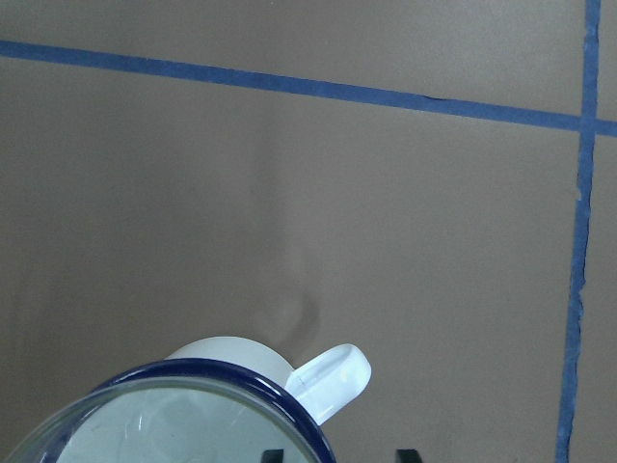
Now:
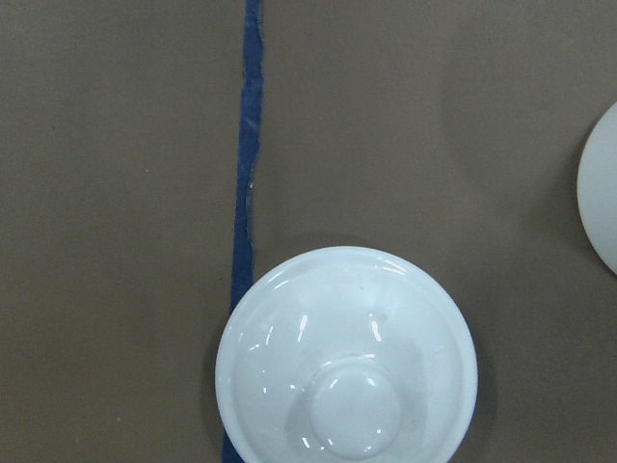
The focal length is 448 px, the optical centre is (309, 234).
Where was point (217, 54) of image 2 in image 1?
out of view
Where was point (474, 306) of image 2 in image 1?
out of view
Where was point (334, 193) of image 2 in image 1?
out of view
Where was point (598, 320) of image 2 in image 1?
out of view
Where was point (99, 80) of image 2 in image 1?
out of view
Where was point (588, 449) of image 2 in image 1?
out of view
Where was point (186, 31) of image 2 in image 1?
out of view
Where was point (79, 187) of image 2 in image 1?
out of view
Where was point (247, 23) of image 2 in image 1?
out of view
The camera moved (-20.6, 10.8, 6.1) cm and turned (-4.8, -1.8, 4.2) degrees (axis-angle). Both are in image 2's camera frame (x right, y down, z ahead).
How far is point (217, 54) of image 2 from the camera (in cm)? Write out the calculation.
In image 1: out of view, so can't triangulate
Depth by eye: about 19.6 cm
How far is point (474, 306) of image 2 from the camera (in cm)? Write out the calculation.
In image 1: out of view, so can't triangulate
Depth by eye: about 19.7 cm
